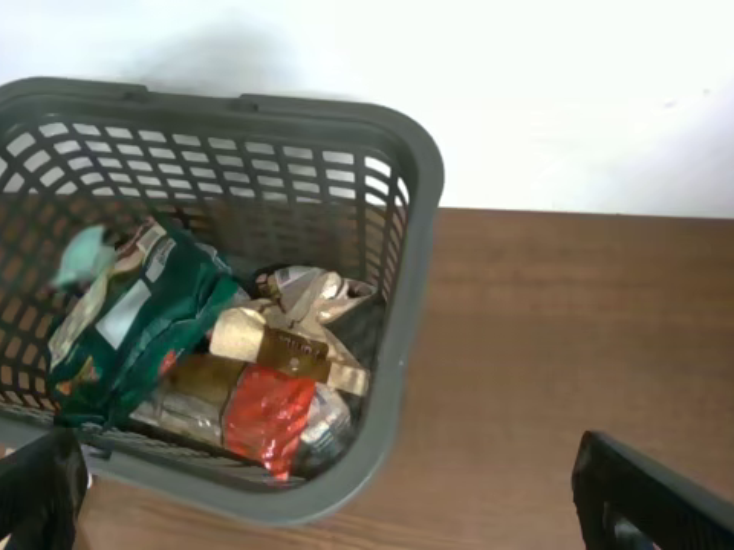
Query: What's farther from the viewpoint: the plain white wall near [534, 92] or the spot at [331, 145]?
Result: The plain white wall near [534, 92].
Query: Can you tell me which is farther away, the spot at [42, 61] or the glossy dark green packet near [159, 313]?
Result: The spot at [42, 61].
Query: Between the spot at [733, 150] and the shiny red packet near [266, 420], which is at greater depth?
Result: The spot at [733, 150].
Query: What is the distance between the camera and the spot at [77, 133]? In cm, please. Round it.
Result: 47 cm.
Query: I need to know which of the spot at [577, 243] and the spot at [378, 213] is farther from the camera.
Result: The spot at [577, 243].
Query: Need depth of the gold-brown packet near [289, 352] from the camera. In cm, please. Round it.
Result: 45 cm.
